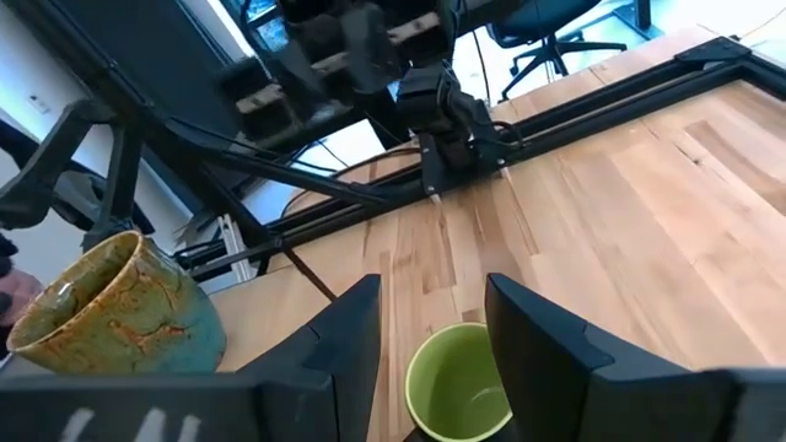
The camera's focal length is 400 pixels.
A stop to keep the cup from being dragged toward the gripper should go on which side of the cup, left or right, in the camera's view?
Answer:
Right
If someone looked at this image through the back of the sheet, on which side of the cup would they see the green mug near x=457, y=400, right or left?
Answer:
Left
